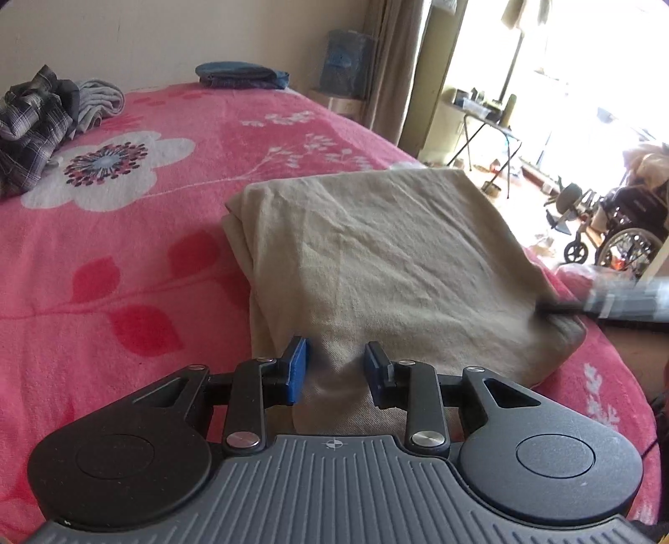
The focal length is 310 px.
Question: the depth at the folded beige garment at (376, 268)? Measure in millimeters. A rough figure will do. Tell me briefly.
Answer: About 201mm.

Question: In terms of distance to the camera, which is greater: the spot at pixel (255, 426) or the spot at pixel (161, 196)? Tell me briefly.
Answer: Probably the spot at pixel (161, 196).

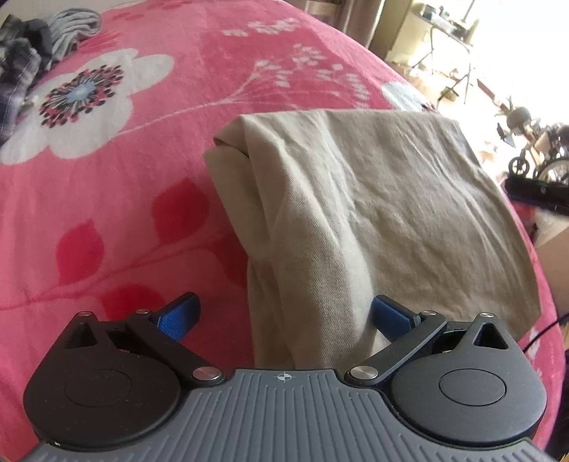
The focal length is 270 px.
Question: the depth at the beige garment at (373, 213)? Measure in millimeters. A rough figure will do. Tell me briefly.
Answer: About 156mm.

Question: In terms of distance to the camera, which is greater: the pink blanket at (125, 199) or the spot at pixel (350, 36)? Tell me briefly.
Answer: Probably the spot at pixel (350, 36).

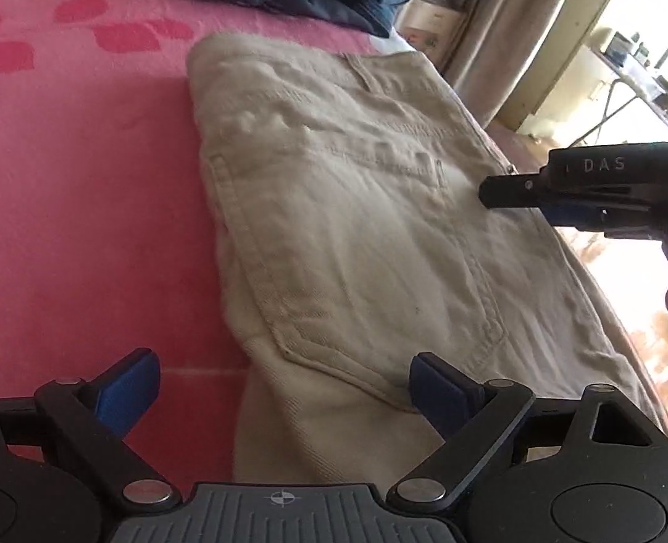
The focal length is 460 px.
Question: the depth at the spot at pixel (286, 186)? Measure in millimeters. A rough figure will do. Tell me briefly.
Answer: About 170mm.

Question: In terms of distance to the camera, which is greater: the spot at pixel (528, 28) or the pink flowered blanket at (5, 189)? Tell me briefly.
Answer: Probably the spot at pixel (528, 28).

